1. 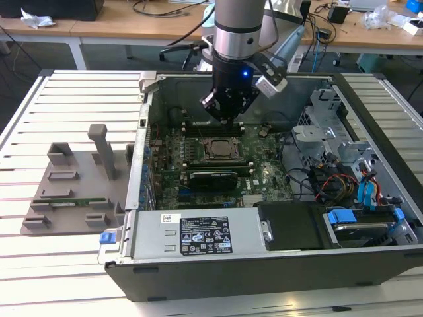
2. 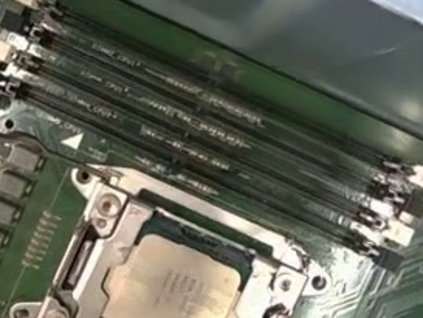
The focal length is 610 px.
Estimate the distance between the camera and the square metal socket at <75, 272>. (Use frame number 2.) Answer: roughly 22.1 centimeters
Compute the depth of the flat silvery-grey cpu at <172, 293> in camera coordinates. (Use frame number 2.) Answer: roughly 22.0 centimeters
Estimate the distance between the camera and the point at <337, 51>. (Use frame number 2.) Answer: roughly 16.3 centimeters
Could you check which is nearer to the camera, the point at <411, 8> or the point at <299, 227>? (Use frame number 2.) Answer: the point at <411, 8>
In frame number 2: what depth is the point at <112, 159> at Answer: roughly 22.3 centimeters
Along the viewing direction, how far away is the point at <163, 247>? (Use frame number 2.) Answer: roughly 21.9 centimeters
